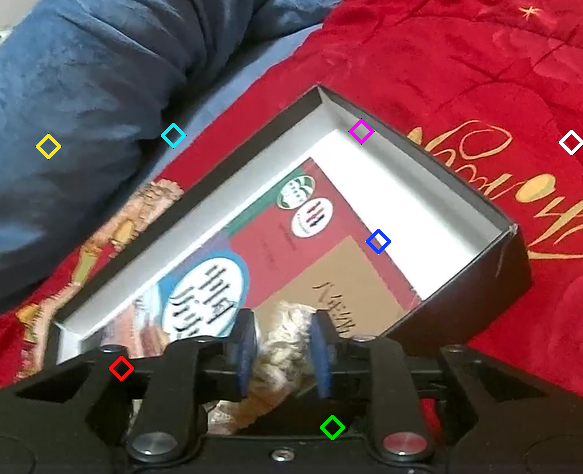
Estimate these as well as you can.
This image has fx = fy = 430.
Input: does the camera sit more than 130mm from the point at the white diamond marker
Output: Yes
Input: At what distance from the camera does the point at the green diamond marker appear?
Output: Approximately 154mm
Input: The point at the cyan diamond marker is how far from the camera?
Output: Approximately 599mm
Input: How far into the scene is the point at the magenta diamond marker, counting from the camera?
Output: Approximately 282mm
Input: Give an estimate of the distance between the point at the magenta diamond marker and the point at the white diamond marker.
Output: Approximately 141mm
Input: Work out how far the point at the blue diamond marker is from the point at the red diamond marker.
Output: Approximately 169mm
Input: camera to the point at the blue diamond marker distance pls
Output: Approximately 227mm
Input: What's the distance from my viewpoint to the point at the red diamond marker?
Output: Approximately 82mm
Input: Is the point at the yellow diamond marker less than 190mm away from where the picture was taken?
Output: No
